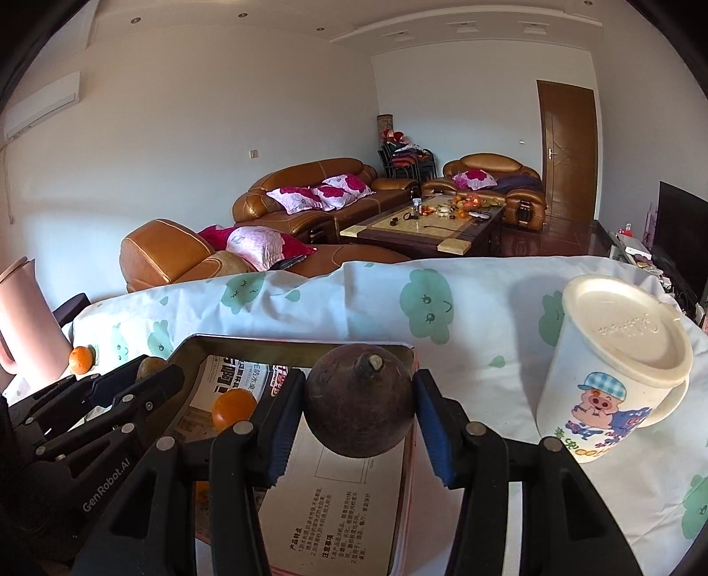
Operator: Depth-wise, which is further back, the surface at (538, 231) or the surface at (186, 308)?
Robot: surface at (538, 231)
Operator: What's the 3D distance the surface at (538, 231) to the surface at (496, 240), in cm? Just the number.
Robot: 125.0
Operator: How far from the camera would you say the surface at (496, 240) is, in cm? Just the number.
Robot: 190.3
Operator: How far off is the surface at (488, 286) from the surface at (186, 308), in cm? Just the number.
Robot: 29.7
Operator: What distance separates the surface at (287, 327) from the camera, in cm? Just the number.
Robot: 22.1
